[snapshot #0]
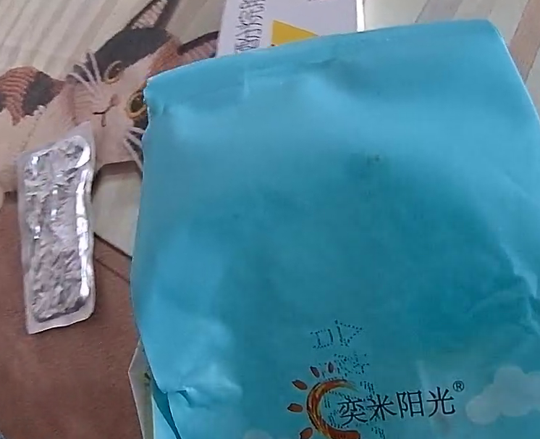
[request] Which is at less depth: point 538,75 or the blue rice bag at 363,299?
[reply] The blue rice bag at 363,299
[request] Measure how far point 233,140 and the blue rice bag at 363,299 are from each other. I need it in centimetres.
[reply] 4.0 centimetres
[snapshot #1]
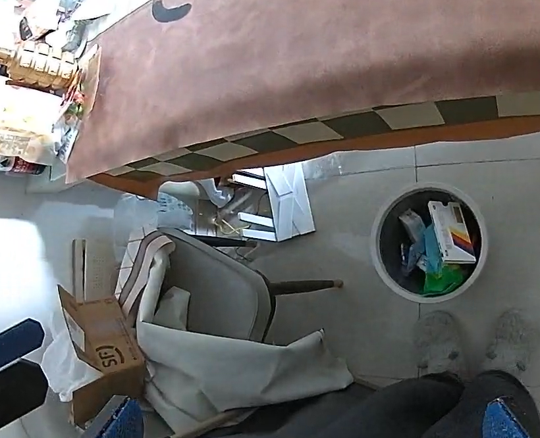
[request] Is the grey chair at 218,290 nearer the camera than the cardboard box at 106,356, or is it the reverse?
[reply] The cardboard box
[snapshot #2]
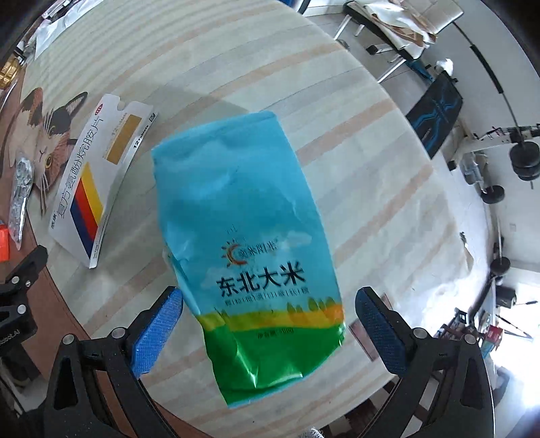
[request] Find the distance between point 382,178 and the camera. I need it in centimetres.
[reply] 19.5 centimetres
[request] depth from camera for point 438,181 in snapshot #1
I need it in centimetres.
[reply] 104.0 centimetres
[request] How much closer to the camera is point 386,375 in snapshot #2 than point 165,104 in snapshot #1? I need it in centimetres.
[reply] 37.9 centimetres
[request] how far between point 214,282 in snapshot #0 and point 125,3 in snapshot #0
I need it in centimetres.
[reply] 31.4 centimetres
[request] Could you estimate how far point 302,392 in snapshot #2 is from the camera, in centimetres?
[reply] 20.1 centimetres
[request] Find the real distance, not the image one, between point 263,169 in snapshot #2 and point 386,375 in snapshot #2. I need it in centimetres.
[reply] 32.4 centimetres
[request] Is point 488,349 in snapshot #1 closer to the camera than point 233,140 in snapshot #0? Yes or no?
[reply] No
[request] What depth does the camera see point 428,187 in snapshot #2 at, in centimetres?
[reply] 20.8 centimetres
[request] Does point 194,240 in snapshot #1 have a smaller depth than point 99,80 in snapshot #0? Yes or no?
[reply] No
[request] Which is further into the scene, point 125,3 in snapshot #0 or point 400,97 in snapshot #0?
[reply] Point 125,3 in snapshot #0
